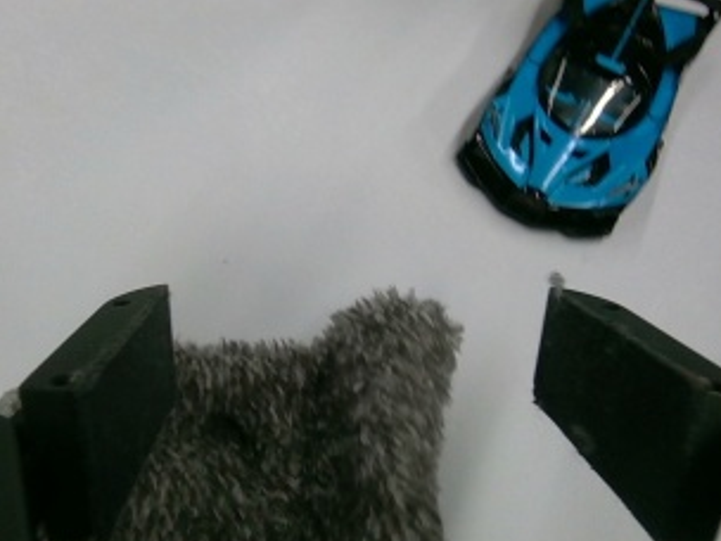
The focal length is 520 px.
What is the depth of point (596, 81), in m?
0.207
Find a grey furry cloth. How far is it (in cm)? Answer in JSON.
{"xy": [288, 478], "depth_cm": 11.7}
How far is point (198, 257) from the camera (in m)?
0.183
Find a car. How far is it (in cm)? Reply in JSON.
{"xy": [560, 153], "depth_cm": 19.5}
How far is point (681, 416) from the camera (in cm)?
6.8
